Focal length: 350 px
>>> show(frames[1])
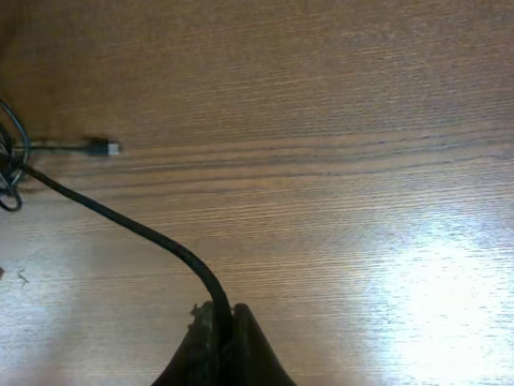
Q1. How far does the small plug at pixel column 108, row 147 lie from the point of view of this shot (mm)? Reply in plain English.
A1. Close to 254 millimetres.

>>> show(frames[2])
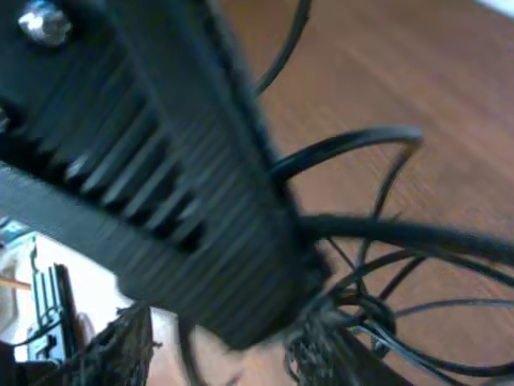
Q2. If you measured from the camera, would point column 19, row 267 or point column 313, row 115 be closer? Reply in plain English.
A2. Point column 313, row 115 sits closer.

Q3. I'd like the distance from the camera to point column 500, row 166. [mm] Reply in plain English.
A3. 385 millimetres, roughly.

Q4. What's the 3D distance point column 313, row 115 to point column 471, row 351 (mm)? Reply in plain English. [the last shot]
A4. About 333 millimetres, straight-line.

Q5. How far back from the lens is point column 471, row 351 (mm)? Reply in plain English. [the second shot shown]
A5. 332 millimetres from the camera.

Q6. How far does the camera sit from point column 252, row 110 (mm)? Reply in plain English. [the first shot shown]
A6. The camera is 245 millimetres from point column 252, row 110.

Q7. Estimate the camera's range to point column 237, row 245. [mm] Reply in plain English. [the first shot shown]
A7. Approximately 276 millimetres.

